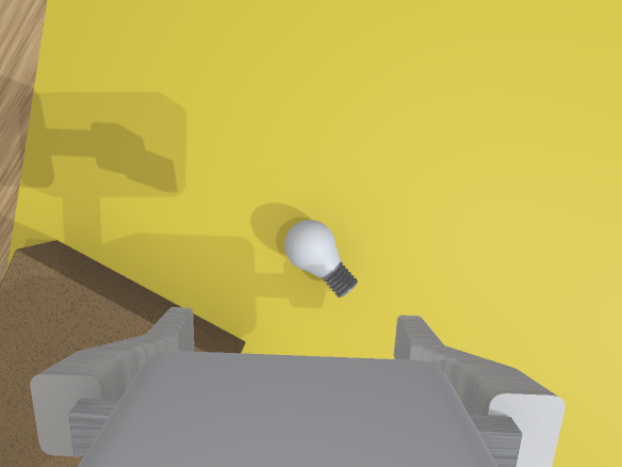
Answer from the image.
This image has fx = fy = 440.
Relative to the gripper, is the box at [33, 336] on the left?
Yes.
How far must the jaws travel forward to reach the level of the bulb? Tell me briefly.
Approximately 7.8 centimetres.
Compute the distance between the fingertips and the point at [511, 300]. Tell me briefly.
Around 15.1 centimetres, I'd say.
How far to go forward till I'm level with the box? Tell me briefly.
Still 6.8 centimetres.
Check the distance from my fingertips to the point at [509, 69]. Tell me briefly.
Estimated at 17.7 centimetres.
Gripper-to-bulb alignment offset, please. Tell me briefly.
Shift 1.1 centimetres to the right and 0.0 centimetres up.
